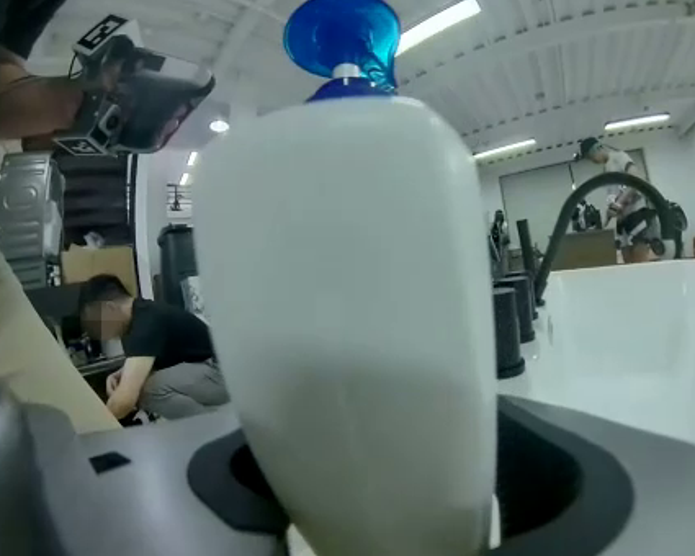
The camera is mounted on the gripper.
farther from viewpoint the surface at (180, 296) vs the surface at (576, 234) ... the surface at (180, 296)
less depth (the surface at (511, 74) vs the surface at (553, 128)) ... the surface at (511, 74)
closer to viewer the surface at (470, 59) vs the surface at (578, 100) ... the surface at (470, 59)
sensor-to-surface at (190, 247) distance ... 7 feet
